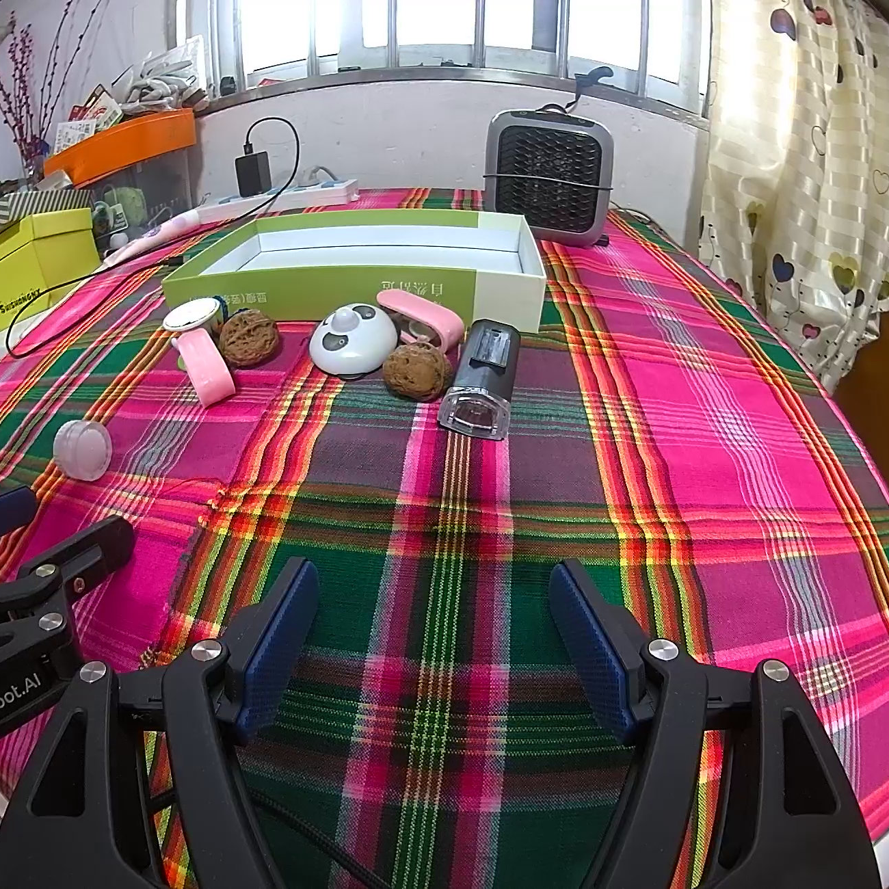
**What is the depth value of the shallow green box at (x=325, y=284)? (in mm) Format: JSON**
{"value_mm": 215}

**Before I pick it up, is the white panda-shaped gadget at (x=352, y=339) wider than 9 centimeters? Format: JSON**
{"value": false}

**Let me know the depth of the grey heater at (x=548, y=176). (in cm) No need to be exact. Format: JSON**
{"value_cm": 30}

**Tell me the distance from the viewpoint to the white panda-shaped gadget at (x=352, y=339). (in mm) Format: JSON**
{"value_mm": 191}

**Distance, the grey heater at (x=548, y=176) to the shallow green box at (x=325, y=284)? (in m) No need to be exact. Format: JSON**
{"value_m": 0.24}

